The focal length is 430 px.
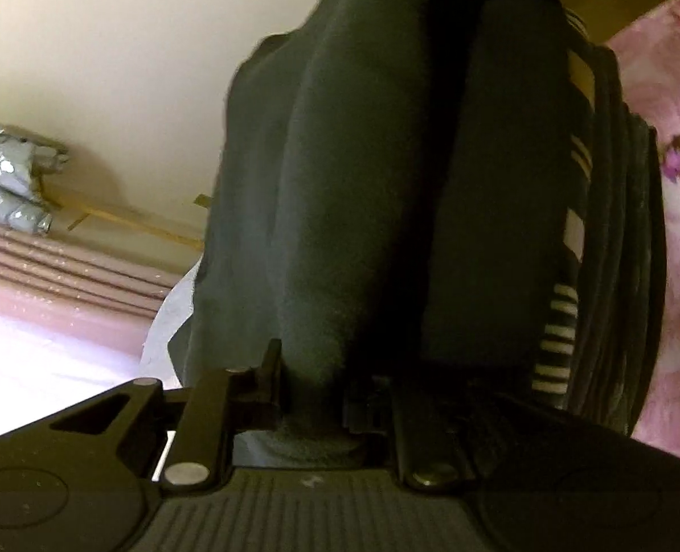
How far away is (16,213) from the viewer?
4.443 ft

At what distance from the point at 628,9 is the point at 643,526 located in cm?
130.2

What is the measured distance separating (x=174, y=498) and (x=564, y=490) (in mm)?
64

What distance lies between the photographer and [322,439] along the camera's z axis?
11.5cm

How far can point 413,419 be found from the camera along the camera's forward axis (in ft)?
0.266

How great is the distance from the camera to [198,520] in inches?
2.08

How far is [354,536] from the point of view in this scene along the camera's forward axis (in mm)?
52

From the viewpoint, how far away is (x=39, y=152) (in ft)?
4.352

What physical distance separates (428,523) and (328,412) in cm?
5.9

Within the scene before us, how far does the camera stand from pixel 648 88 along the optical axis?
12.10 inches

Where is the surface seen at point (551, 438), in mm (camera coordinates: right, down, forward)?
(40, 31, 69)

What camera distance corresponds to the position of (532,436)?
71 millimetres

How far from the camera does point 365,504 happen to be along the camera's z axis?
0.059 metres

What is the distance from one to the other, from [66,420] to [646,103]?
0.474 meters

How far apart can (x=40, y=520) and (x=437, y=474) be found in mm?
65

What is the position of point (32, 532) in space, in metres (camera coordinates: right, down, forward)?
(-0.045, 0.039, 0.042)

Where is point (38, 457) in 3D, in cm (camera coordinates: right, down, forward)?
(-5.5, 3.4, 5.8)
